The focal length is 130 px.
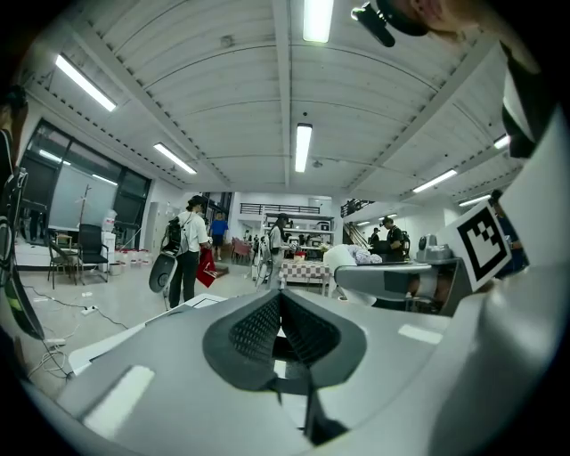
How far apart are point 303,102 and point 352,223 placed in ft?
15.60

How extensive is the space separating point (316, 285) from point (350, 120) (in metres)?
3.42

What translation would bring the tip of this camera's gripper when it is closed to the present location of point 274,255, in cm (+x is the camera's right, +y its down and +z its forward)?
(-13.6, 40.6, 199.6)

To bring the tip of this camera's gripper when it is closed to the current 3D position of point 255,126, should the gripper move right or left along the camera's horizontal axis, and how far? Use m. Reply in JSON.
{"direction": "left", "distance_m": 0.462}

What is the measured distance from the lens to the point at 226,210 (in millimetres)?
4667

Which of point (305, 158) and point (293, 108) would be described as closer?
point (293, 108)

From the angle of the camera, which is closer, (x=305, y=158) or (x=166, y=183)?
(x=305, y=158)

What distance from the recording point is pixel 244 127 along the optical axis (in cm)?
192.5

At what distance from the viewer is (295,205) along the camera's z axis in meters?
4.58

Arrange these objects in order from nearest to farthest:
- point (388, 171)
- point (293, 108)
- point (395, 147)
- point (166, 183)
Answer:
point (293, 108)
point (395, 147)
point (388, 171)
point (166, 183)

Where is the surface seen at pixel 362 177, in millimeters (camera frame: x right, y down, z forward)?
(2044, -1262, 3061)

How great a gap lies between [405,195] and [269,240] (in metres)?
4.91

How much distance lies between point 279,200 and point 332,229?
2064 mm

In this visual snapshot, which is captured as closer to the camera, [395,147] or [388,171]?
[395,147]

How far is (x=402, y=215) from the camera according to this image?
466.2 cm

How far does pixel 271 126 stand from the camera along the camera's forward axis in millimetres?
1882

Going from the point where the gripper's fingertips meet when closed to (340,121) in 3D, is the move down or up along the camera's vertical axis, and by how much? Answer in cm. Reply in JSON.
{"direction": "up", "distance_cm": 166.0}

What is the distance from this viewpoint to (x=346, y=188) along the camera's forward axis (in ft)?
12.76

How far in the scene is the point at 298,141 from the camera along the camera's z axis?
1742 millimetres

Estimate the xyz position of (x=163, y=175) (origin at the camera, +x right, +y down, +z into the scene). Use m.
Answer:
(-3.558, -1.512, 3.080)

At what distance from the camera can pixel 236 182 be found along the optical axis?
13.454ft

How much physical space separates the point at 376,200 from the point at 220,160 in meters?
4.79

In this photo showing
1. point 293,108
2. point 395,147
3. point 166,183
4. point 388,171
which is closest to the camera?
point 293,108

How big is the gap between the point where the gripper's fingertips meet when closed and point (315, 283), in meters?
3.45

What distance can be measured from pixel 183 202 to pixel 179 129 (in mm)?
2946

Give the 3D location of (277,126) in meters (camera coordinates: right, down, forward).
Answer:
(-0.086, -1.628, 1.874)

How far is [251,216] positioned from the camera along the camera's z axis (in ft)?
14.98
